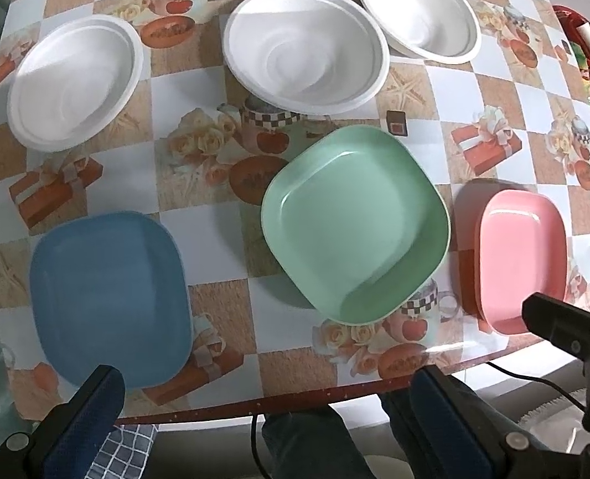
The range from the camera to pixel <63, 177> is 10.0 inches.
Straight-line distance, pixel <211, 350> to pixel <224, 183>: 5.6 inches.
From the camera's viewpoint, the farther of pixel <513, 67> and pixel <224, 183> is pixel <513, 67>.
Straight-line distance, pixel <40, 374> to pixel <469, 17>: 24.1 inches.
